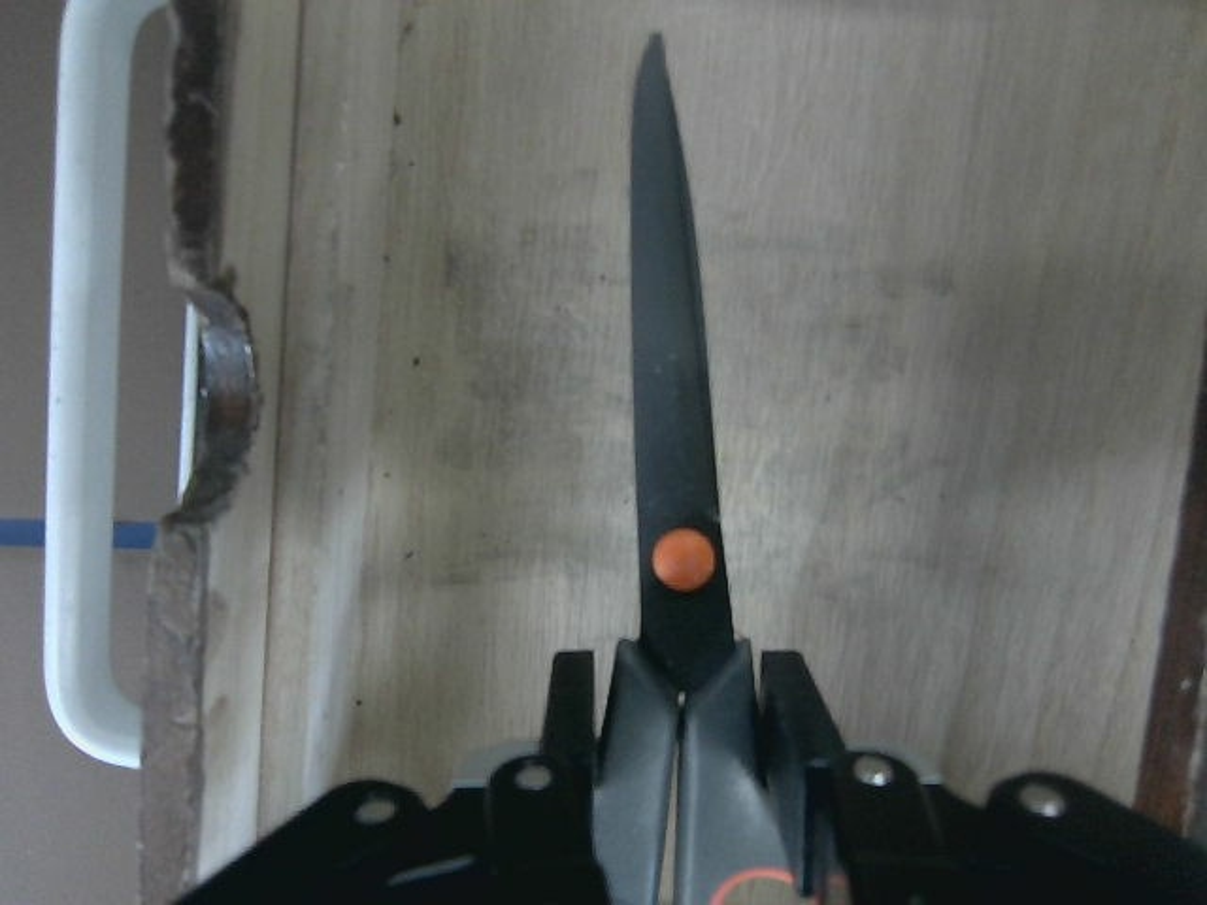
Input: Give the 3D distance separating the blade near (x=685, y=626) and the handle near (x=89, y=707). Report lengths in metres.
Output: About 0.129 metres apart.
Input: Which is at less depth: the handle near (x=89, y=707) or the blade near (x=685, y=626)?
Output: That's the blade.
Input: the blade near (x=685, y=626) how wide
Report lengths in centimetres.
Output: I'd estimate 1.1 centimetres.
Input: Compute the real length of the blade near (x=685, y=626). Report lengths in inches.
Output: 4.1 inches or so.
